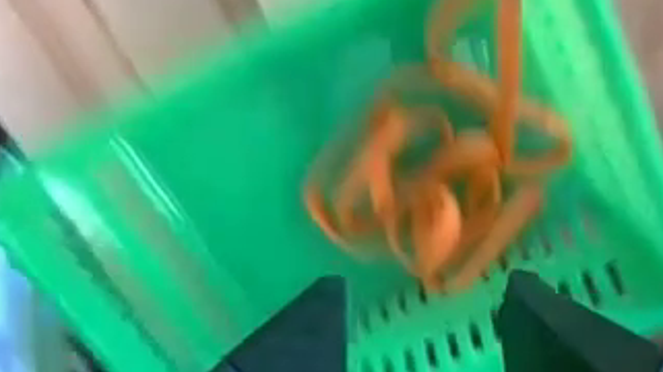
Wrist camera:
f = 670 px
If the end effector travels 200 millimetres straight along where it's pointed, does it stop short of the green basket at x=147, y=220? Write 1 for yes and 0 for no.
0
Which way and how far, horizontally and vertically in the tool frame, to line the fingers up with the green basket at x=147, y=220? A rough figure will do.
Move 8 centimetres left and 3 centimetres down.
